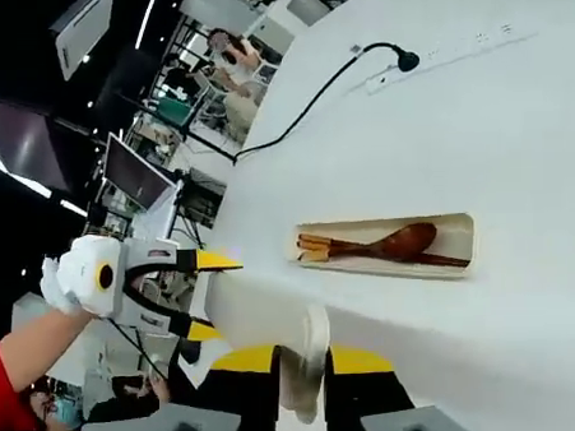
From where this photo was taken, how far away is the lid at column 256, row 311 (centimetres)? Approx. 16.4 centimetres
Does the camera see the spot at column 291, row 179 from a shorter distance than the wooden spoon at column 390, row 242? No
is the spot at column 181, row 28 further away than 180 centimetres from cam Yes
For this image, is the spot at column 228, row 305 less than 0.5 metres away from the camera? Yes
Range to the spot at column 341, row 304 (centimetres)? Approx. 28.3 centimetres
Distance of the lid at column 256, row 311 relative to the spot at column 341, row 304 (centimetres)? Approx. 14.7 centimetres
